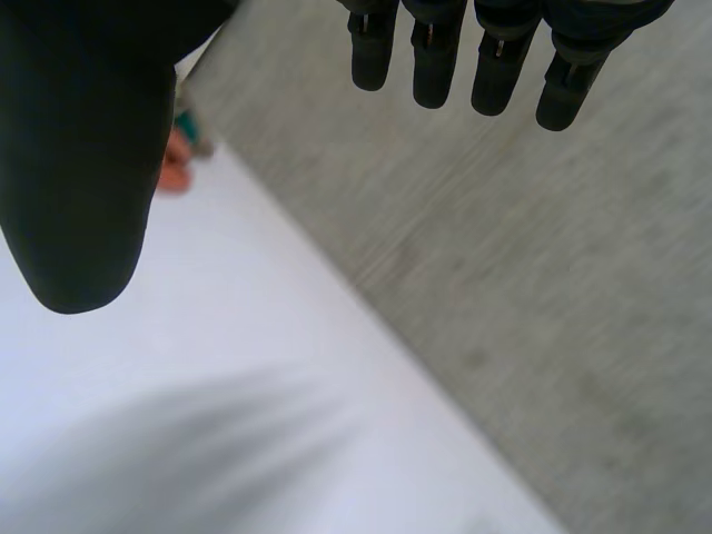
which one closer to camera, point (659, 121) or point (248, 59)?
(A) point (659, 121)
(B) point (248, 59)
Answer: A
Say the depth of point (323, 330).
(A) 300 millimetres
(B) 500 millimetres
(C) 835 millimetres
Answer: B
What's the depth to point (185, 470)?
(A) 238 millimetres
(B) 67 millimetres
(C) 126 millimetres
(D) 36 millimetres
Answer: A
Okay, point (151, 285) versus point (187, 120): which one's closer to the camera?
(A) point (187, 120)
(B) point (151, 285)
Answer: B
Are the camera and point (441, 140) separated by more than 1000 millimetres?
(A) Yes
(B) No
Answer: B
How far is point (323, 330) away from point (187, 120)?
(A) 730 millimetres
(B) 484 millimetres
(C) 321 millimetres
(D) 1102 millimetres
Answer: C
